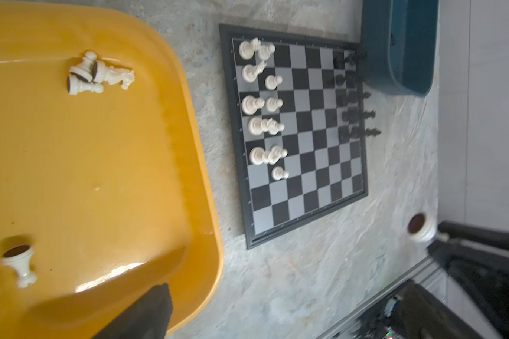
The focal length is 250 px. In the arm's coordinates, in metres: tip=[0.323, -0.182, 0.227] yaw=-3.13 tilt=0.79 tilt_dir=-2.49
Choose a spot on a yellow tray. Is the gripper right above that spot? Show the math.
Yellow tray: pixel (75, 175)
Spot straight below the gripper: (153, 204)
Error right in the picture ~ -0.062 m
Error up in the picture ~ 0.032 m
Picture right, in the arm's axes = (cos(yaw), sin(yaw)) = (cos(-3.13), sin(-3.13)) = (-1.000, -0.012)
Picture up, in the arm's axes = (-sin(yaw), cos(yaw)) = (0.012, -1.000)
Move = error right * picture right + error up * picture up = -0.062 * (-1.000, -0.012) + 0.032 * (0.012, -1.000) = (0.062, -0.031) m
Target = tip + move = (0.323, -0.182) + (0.062, -0.031) = (0.385, -0.213) m
Distance to move = sqrt(0.062**2 + (-0.031)**2) = 0.069 m
Lined up (within 0.02 m)? 0.069 >= 0.02, so no
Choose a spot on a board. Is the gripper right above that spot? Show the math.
Board: pixel (325, 161)
Spot straight below the gripper: (153, 204)
Error right in the picture ~ 0.231 m
Error up in the picture ~ 0.033 m
Picture right, in the arm's axes = (cos(yaw), sin(yaw)) = (cos(-3.13), sin(-3.13)) = (-1.000, -0.012)
Picture up, in the arm's axes = (-sin(yaw), cos(yaw)) = (0.012, -1.000)
Move = error right * picture right + error up * picture up = 0.231 * (-1.000, -0.012) + 0.033 * (0.012, -1.000) = (-0.231, -0.036) m
Target = tip + move = (0.323, -0.182) + (-0.231, -0.036) = (0.092, -0.218) m
Distance to move = sqrt((-0.231)**2 + (-0.036)**2) = 0.234 m
Lined up (within 0.02 m)? 0.234 >= 0.02, so no
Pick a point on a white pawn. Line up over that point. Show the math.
White pawn: pixel (253, 102)
Spot straight below the gripper: (153, 204)
Error right in the picture ~ 0.091 m
Error up in the picture ~ 0.101 m
Picture right, in the arm's axes = (cos(yaw), sin(yaw)) = (cos(-3.13), sin(-3.13)) = (-1.000, -0.012)
Picture up, in the arm's axes = (-sin(yaw), cos(yaw)) = (0.012, -1.000)
Move = error right * picture right + error up * picture up = 0.091 * (-1.000, -0.012) + 0.101 * (0.012, -1.000) = (-0.090, -0.102) m
Target = tip + move = (0.323, -0.182) + (-0.090, -0.102) = (0.233, -0.284) m
Distance to move = sqrt((-0.090)**2 + (-0.102)**2) = 0.136 m
Lined up to begin with (within 0.02 m)? 0.136 >= 0.02, so no
